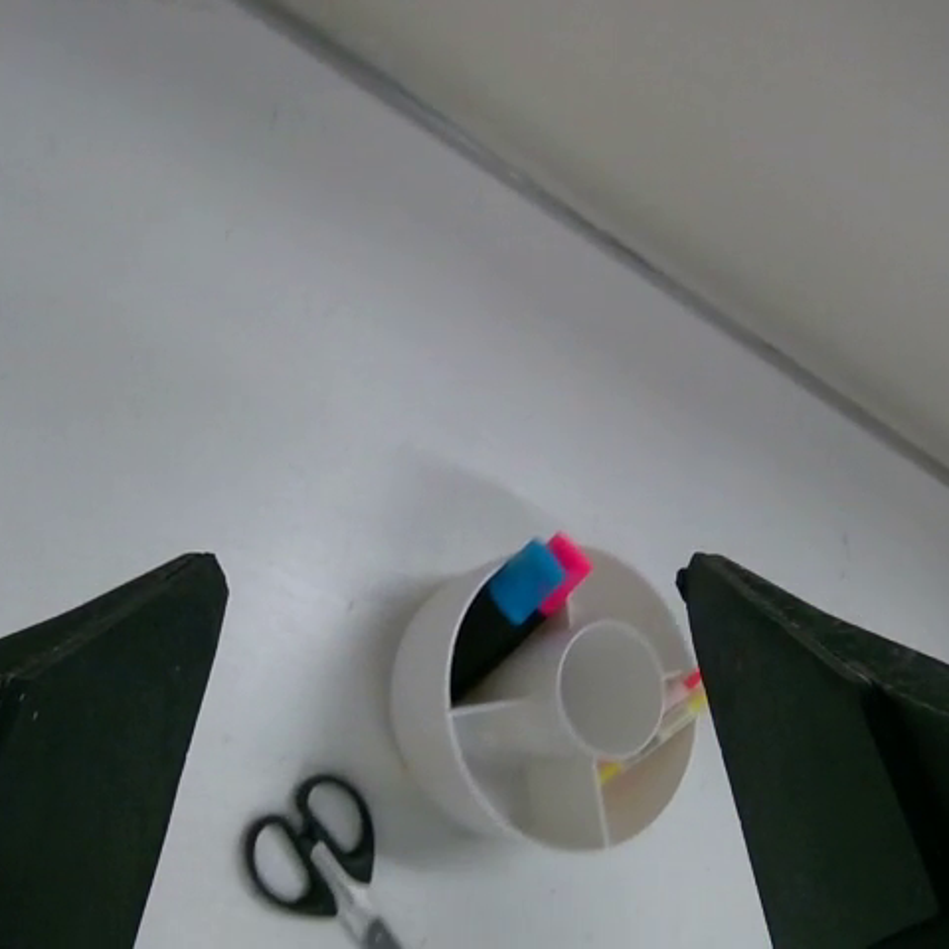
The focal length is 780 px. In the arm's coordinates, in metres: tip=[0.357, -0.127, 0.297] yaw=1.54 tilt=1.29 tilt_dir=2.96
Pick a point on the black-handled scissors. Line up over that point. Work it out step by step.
Black-handled scissors: at (341, 870)
Where the gripper would land: (196, 697)
Gap right in the picture: about 0.079 m
Gap up in the picture: about -0.081 m
Picture right, in the arm's axes = (cos(yaw), sin(yaw)) = (cos(1.54), sin(1.54)) = (0.031, 1.000)
Picture up, in the arm's axes = (-sin(yaw), cos(yaw)) = (-1.000, 0.031)
Move = gap right * picture right + gap up * picture up = 0.079 * (0.031, 1.000) + (-0.081) * (-1.000, 0.031) = (0.083, 0.076) m
New position = tip + move = (0.357, -0.127) + (0.083, 0.076) = (0.440, -0.051) m
Length of the move = sqrt(0.083^2 + 0.076^2) = 0.113 m
Lined up before moving (within 0.02 m)? 0.113 >= 0.02, so no
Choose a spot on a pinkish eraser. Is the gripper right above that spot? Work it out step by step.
Pinkish eraser: at (564, 548)
Where the gripper would land: (196, 697)
Gap right in the picture: about 0.144 m
Gap up in the picture: about 0.067 m
Picture right, in the arm's axes = (cos(yaw), sin(yaw)) = (cos(1.54), sin(1.54)) = (0.031, 1.000)
Picture up, in the arm's axes = (-sin(yaw), cos(yaw)) = (-1.000, 0.031)
Move = gap right * picture right + gap up * picture up = 0.144 * (0.031, 1.000) + 0.067 * (-1.000, 0.031) = (-0.063, 0.146) m
New position = tip + move = (0.357, -0.127) + (-0.063, 0.146) = (0.294, 0.019) m
Length of the move = sqrt((-0.063)^2 + 0.146^2) = 0.159 m
Lined up (within 0.02 m)? 0.159 >= 0.02, so no
